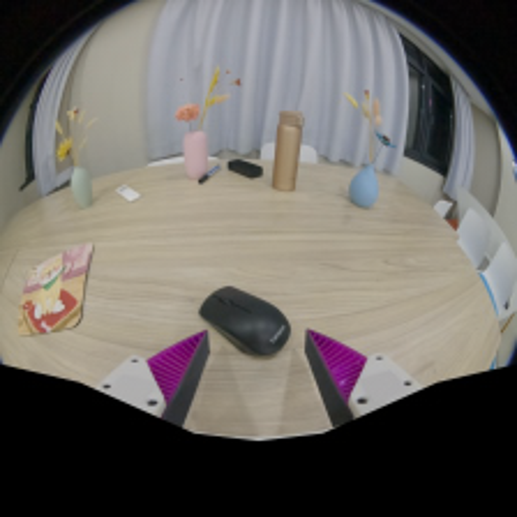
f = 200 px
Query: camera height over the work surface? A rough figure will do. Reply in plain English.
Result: It's 0.22 m up.
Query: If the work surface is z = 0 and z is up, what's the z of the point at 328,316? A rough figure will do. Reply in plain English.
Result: Its height is 0.00 m.
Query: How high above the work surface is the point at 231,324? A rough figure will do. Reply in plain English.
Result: It's 0.03 m up.
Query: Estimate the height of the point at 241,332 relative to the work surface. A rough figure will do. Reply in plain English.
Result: It's 0.03 m up.
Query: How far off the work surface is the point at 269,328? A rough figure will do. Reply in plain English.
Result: It's 0.03 m up.
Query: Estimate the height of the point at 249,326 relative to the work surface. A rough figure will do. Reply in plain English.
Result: Its height is 0.03 m.
